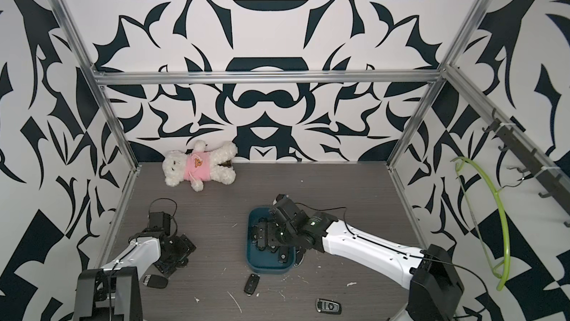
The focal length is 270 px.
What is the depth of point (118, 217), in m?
1.105
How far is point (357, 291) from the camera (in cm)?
87.7
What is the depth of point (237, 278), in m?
0.893
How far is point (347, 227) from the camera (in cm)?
56.7
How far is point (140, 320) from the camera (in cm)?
48.2
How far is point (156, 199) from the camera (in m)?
0.775
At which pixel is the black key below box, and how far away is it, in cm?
(252, 282), 87.3 cm
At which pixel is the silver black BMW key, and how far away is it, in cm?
(327, 306), 82.8 cm
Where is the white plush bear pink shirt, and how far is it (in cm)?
(197, 166), 110.2 cm
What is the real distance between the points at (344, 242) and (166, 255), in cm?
48.2
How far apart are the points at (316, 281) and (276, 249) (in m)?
0.165
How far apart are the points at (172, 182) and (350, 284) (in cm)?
76.8
